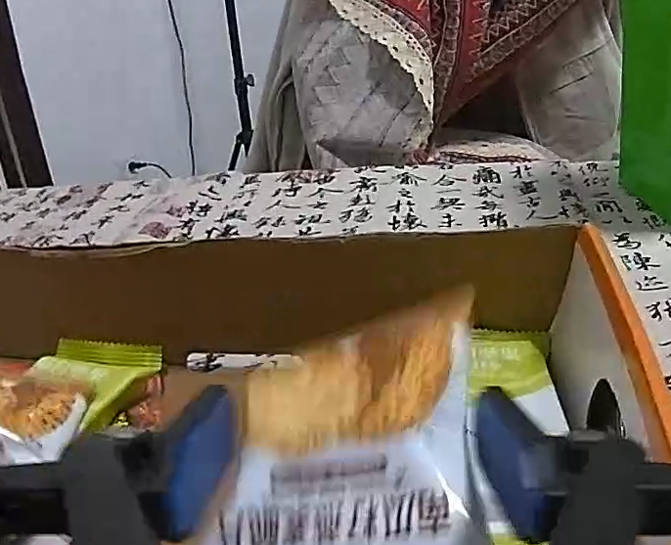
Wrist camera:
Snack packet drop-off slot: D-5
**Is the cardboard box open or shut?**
The cardboard box is open.

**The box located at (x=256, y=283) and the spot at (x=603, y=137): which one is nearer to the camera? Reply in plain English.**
Comparing the box located at (x=256, y=283) and the spot at (x=603, y=137), the smaller distance from the camera belongs to the box located at (x=256, y=283).

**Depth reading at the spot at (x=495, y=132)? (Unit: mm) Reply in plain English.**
The estimated depth of the spot at (x=495, y=132) from the camera is 1151 mm.

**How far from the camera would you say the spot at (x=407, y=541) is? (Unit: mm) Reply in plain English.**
The image puts the spot at (x=407, y=541) at a depth of 111 mm.

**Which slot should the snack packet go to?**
The snack packet should go to slot D-5.

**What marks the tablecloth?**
Black Chinese-style calligraphy

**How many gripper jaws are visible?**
Two gripper jaws are visible.

